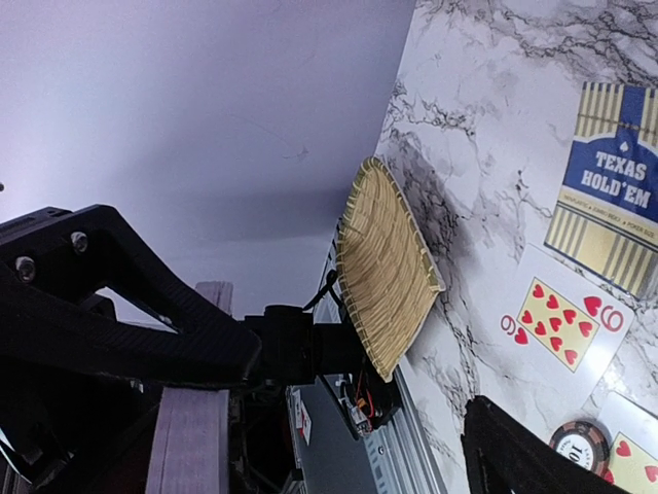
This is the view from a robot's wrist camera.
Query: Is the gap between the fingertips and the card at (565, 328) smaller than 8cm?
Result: no
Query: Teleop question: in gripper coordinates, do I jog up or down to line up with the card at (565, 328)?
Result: down
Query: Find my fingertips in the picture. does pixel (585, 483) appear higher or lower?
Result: lower
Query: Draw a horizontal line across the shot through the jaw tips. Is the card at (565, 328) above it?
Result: yes
